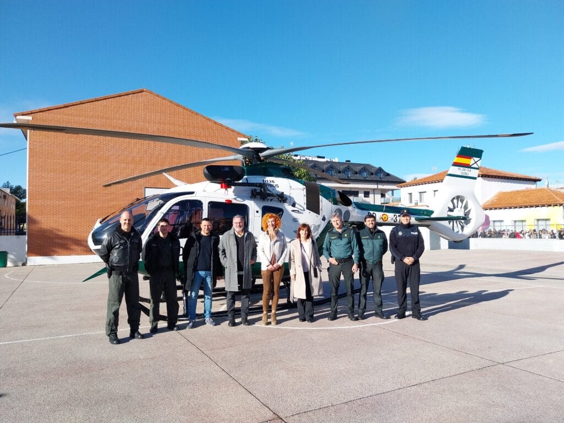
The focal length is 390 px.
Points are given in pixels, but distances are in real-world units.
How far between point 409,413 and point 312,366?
1326 mm

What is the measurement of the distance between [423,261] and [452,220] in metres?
9.15

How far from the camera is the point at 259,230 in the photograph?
759cm

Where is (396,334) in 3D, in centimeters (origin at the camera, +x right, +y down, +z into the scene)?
(164, 176, 562)

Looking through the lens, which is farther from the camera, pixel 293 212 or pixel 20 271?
pixel 20 271

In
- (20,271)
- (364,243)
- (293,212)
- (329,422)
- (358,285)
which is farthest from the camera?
(20,271)

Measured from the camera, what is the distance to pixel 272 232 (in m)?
6.23

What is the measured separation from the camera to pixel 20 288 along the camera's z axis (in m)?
10.8

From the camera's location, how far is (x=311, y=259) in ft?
21.0

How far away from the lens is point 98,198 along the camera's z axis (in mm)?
20094

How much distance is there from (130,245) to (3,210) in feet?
203

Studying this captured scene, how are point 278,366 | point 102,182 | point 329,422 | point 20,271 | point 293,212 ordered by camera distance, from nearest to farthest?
point 329,422 < point 278,366 < point 293,212 < point 20,271 < point 102,182

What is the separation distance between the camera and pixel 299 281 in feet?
20.6

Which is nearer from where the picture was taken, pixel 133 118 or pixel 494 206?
pixel 133 118

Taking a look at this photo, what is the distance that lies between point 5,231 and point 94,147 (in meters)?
6.03

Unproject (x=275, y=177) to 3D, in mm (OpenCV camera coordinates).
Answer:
(-139, -693, 7906)

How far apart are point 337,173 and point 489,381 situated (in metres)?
56.3

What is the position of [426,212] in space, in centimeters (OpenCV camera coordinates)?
(381, 4, 1035)

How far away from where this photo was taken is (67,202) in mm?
19562

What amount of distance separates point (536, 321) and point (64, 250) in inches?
778

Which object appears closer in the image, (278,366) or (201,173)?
(278,366)

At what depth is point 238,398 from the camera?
3551mm

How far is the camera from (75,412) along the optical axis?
328cm
